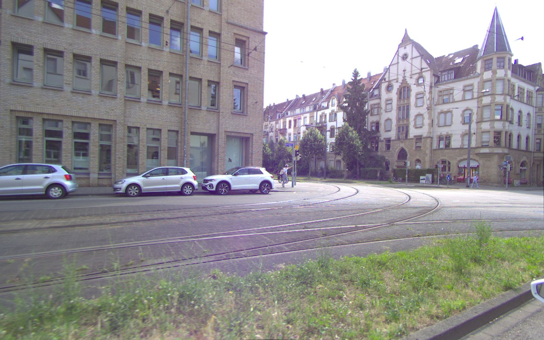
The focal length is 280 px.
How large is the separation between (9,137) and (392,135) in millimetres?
51298

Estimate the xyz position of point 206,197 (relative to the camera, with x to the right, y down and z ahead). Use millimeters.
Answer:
(-3051, 1094, 12580)

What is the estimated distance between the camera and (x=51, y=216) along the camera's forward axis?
737cm

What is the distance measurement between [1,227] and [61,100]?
37.7ft

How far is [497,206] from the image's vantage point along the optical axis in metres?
12.3

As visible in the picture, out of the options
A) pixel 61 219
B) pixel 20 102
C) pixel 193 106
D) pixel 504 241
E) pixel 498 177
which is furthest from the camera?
pixel 498 177

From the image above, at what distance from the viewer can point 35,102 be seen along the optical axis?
14.4 meters

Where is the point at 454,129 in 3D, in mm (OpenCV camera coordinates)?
(28299, -6406, 43648)

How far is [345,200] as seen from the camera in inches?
519

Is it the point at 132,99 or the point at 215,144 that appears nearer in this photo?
the point at 132,99

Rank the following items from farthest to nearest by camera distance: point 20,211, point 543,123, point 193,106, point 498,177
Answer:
1. point 543,123
2. point 498,177
3. point 193,106
4. point 20,211

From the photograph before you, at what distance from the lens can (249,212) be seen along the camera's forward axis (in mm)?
8880

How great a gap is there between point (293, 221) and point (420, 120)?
47.4 m

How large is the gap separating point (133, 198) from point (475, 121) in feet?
152

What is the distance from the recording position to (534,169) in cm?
4778

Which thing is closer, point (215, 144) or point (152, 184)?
point (152, 184)

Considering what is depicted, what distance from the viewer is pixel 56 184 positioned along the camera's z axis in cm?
1139

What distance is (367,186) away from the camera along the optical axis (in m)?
23.8

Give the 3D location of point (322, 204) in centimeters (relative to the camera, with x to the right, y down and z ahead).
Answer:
(195, 127, 1125)

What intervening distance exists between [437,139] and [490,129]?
8.59 metres

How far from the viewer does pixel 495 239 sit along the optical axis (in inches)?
203

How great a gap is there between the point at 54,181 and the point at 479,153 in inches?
1929
